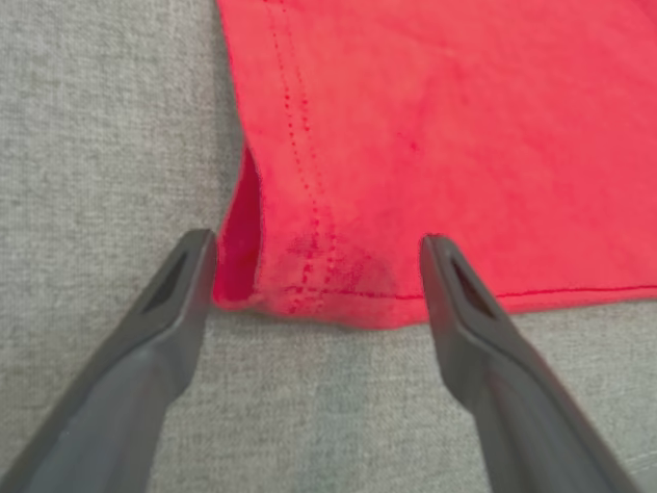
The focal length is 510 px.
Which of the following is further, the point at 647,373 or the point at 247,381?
the point at 647,373

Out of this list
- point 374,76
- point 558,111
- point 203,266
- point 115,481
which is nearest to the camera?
point 115,481

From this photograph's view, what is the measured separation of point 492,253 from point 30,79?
0.384 ft

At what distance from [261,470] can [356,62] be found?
98mm

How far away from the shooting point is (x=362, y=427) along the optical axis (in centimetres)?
11.9

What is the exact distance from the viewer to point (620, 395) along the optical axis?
0.537 ft

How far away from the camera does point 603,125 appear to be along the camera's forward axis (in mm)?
171

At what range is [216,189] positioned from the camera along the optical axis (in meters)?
0.108

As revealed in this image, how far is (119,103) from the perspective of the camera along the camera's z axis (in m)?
0.101

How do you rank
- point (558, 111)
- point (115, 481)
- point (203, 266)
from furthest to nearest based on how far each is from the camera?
point (558, 111), point (203, 266), point (115, 481)

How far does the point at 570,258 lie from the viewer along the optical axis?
0.153 m

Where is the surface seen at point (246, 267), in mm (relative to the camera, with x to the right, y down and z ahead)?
(-17, 4, 104)

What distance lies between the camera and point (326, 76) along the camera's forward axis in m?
0.119

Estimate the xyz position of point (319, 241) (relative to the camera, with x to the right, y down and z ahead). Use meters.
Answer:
(-0.002, -0.001, 0.095)

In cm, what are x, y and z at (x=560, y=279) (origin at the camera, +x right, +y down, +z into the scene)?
(6.6, 0.9, 14.9)

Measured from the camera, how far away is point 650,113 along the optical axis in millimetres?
185

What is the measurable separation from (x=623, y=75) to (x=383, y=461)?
157 millimetres

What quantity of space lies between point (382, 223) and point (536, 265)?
5.7 cm

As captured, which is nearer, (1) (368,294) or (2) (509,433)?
(2) (509,433)

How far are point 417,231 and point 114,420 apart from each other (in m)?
0.083

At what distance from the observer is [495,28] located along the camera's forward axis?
6.22 inches

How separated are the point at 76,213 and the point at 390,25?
0.096 m

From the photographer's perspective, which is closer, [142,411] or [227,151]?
[142,411]
